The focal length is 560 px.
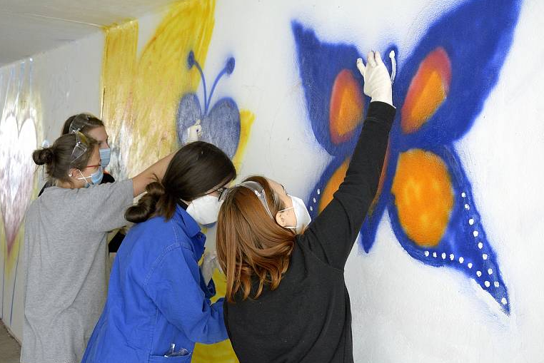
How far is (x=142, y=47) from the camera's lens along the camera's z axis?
345 centimetres

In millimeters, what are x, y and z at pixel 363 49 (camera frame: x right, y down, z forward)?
(311, -451, 1908)

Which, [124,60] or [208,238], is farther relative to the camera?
[124,60]

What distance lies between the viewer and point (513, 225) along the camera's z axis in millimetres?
1441

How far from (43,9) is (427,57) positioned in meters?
2.68

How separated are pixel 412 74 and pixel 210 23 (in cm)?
140

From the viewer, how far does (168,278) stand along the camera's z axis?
1760mm

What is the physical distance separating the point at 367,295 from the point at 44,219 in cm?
130

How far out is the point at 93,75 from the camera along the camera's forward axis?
413 cm

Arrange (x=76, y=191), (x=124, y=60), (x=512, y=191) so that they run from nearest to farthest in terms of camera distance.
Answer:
1. (x=512, y=191)
2. (x=76, y=191)
3. (x=124, y=60)

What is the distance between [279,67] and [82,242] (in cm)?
108

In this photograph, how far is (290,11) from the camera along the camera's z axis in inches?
89.2

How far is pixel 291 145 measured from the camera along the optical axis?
2.25 meters

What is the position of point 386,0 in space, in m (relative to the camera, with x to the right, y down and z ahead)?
(0.37, -0.59, 1.82)

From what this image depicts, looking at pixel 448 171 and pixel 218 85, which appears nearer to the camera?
pixel 448 171

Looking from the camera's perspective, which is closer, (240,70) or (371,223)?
(371,223)

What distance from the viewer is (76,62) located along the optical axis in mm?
4421

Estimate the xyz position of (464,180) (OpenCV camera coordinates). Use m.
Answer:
(0.54, 0.00, 1.57)

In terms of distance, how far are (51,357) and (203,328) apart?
89 cm

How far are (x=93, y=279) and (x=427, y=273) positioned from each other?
55.6 inches

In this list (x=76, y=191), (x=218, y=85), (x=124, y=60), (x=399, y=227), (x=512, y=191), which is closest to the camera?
(x=512, y=191)

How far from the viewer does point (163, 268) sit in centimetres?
176

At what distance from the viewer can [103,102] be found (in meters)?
3.97
